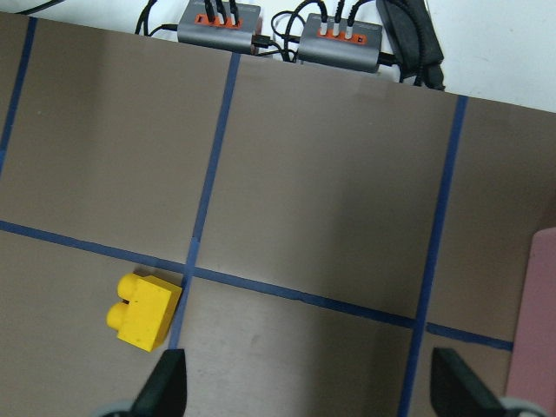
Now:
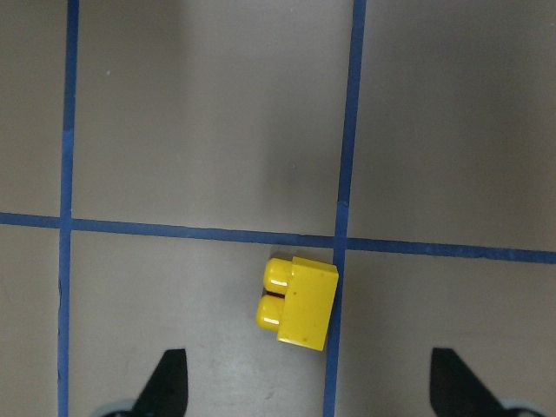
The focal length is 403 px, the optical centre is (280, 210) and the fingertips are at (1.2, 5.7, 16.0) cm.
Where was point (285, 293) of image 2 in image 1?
[129, 300]
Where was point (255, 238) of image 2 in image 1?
[124, 255]
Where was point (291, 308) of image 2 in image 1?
[131, 313]
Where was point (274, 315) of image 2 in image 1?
[118, 317]
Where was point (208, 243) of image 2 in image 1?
[86, 254]
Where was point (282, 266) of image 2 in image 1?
[132, 279]
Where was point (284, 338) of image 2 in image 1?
[122, 337]
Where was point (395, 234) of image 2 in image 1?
[233, 270]
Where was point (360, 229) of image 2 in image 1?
[207, 262]
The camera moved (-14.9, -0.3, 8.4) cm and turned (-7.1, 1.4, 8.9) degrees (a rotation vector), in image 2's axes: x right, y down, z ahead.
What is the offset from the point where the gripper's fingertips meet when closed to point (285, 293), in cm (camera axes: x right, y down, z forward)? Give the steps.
Same point in image 1: (129, 300)
Lens distortion: small
Corrected for the turn = (129, 300) rotated by (7.1, -1.4, -8.9) degrees = (133, 272)
Disparity in x = 133 - 285 = -152 px
Pixels from centre = 133 - 280 = -147 px
Depth = (focal length · move right - pixels from centre · move ahead) / disparity = (403 · (-14.9) - (-147) · 8.4) / (-152) = (-6004.7 - (-1234.8)) / (-152) = -4769.9 / (-152) = 31.4 cm
Right of the camera = (x - centre x) · depth / focal length = (285 - 280) · 31.4 / 403 = 0.4 cm
Down from the camera = (y - centre y) · depth / focal length = (293 - 210) · 31.4 / 403 = 6.5 cm
From the fingertips = (right, down, depth) - fingertips = (0.4, 6.5, 31.4) - (1.2, 5.7, 16.0) = (-0.8, 0.8, 15.4) cm
Would closing now pinch that exact spot? no
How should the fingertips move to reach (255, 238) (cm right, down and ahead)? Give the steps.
Same point in image 1: (124, 255)
Lens distortion: small
Corrected for the turn = (124, 255) rotated by (7.1, -1.4, -8.9) degrees = (119, 230)
Disparity in x = 119 - 255 = -136 px
Pixels from centre = 119 - 280 = -161 px
Depth = (focal length · move right - pixels from centre · move ahead) / disparity = (403 · (-14.9) - (-161) · 8.4) / (-136) = (-6004.7 - (-1352.4)) / (-136) = -4652.3 / (-136) = 34.2 cm
Right of the camera = (x - centre x) · depth / focal length = (255 - 280) · 34.2 / 403 = -2.1 cm
Down from the camera = (y - centre y) · depth / focal length = (238 - 210) · 34.2 / 403 = 2.4 cm
From the fingertips = (right, down, depth) - fingertips = (-2.1, 2.4, 34.2) - (1.2, 5.7, 16.0) = (-3.3, -3.3, 18.2) cm
Would closing now pinch that exact spot? no
